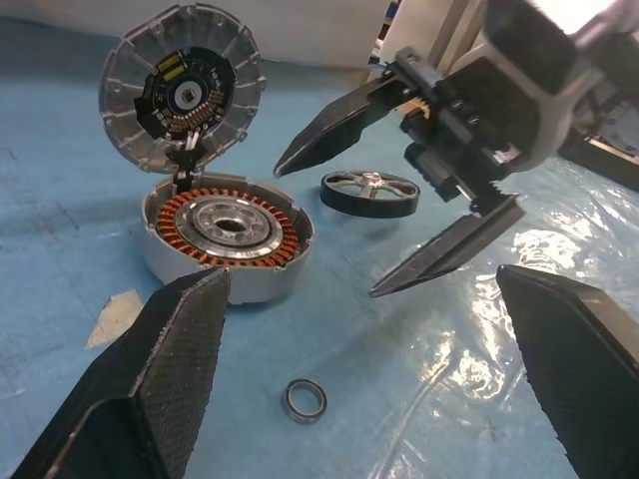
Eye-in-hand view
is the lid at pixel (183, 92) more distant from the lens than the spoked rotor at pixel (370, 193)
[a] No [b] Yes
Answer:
[a]
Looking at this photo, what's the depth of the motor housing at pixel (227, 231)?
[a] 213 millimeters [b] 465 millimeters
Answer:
[a]
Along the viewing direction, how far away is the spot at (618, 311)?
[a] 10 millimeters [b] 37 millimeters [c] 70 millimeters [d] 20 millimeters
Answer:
[c]
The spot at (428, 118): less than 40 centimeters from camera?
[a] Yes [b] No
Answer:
[a]
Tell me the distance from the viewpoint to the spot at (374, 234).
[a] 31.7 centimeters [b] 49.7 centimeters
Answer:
[a]
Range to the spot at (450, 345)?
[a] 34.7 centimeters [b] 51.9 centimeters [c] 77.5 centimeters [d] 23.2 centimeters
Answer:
[d]
